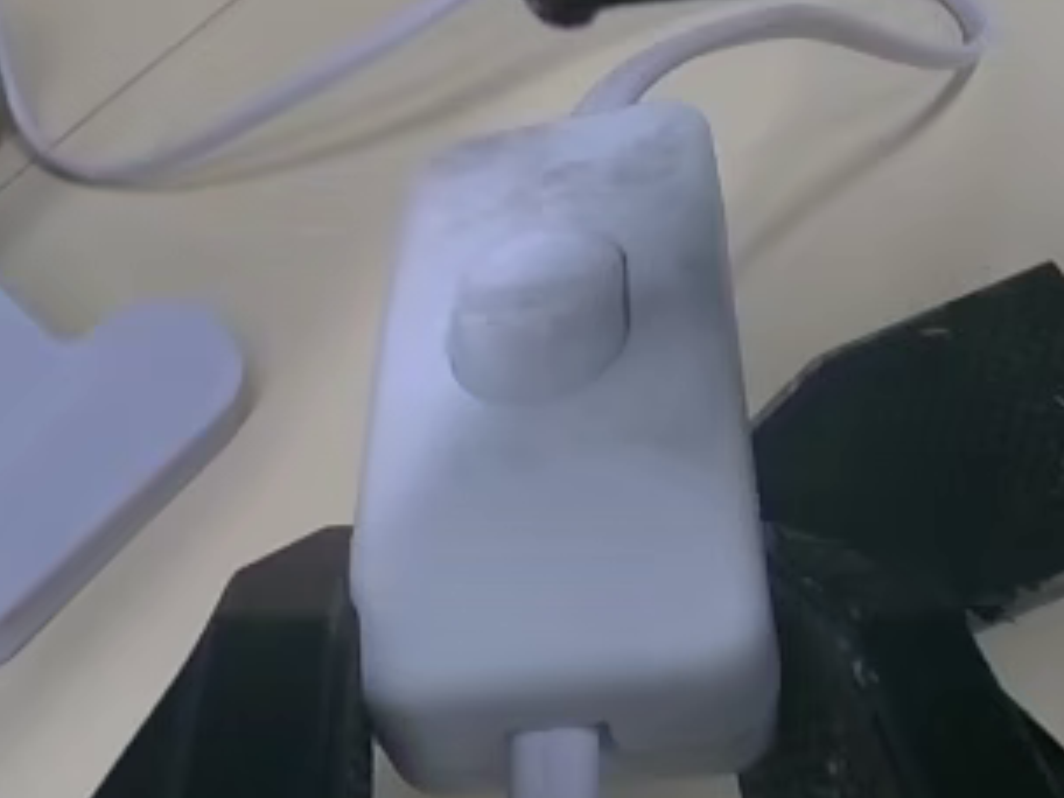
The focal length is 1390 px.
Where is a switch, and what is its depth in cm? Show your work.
Location: (561, 449)
Endpoints: (363, 466), (750, 432)
Size in the image = sqrt((750 - 363)**2 + (466 - 432)**2) = 388 px
Actual size ~ 2.6 cm
Depth = focal length * actual size / size in the image = 1390 * 2.6 / 388 = 9.3 cm
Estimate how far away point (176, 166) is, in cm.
28.5
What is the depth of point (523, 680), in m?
0.080
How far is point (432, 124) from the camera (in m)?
0.287
